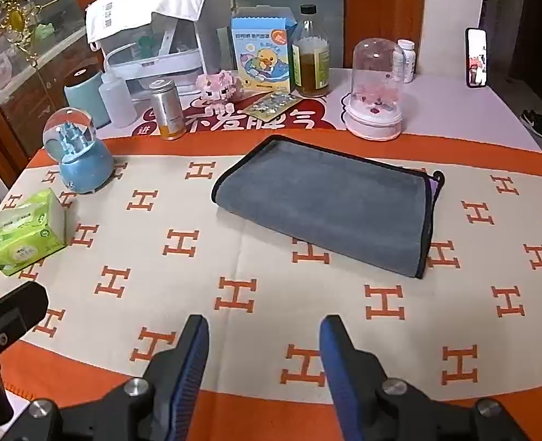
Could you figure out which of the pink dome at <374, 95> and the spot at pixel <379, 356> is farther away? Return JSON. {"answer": "pink dome at <374, 95>"}
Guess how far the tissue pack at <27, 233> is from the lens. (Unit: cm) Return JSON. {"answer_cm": 40.3}
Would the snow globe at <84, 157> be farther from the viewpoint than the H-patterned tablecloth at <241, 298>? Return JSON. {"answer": true}
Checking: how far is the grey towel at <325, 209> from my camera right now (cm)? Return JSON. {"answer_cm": 44.5}
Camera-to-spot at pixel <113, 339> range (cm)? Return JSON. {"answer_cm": 35.3}
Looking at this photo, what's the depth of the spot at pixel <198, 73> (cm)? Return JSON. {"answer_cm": 68.8}
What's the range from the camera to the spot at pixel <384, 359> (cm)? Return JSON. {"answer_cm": 31.6}
